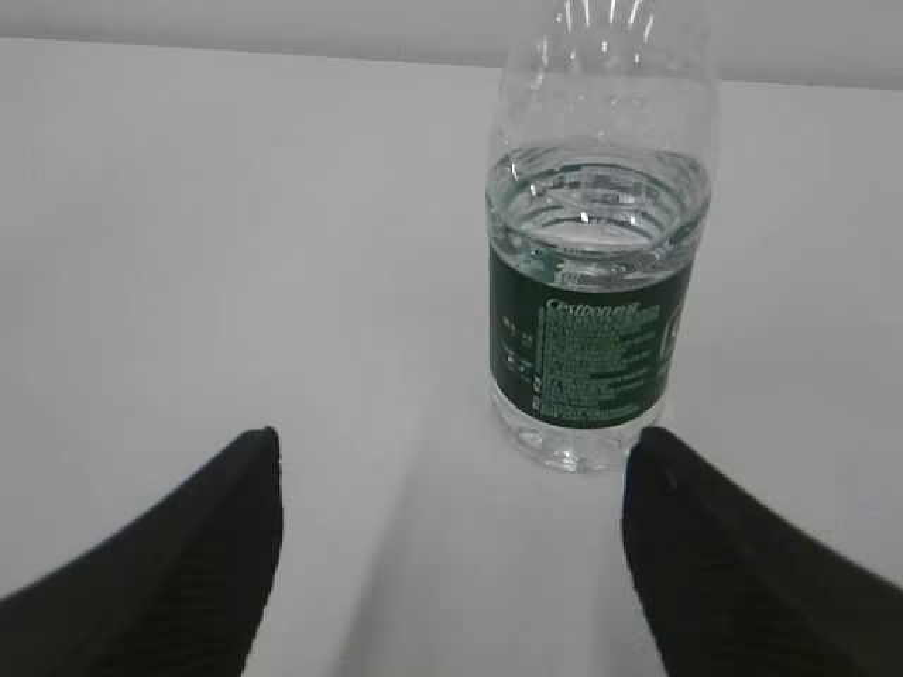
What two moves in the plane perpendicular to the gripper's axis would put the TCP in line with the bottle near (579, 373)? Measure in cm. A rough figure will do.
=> Right: 4 cm, down: 2 cm
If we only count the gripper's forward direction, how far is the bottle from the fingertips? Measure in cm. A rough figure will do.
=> ~7 cm
